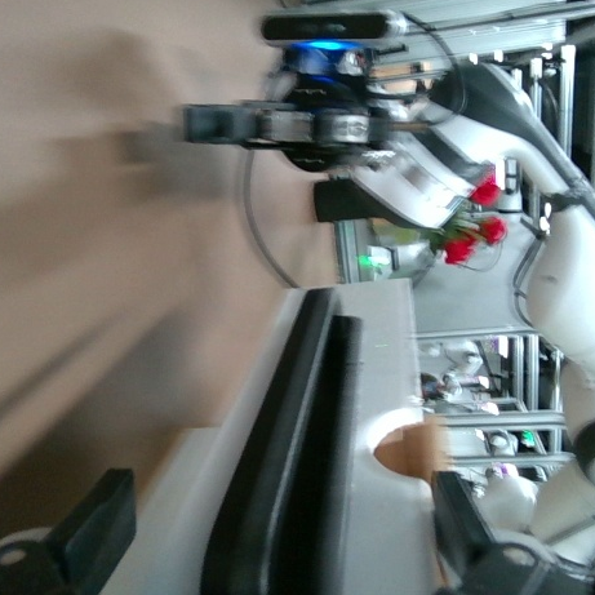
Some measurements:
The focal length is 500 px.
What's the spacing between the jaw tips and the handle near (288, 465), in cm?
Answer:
0.6
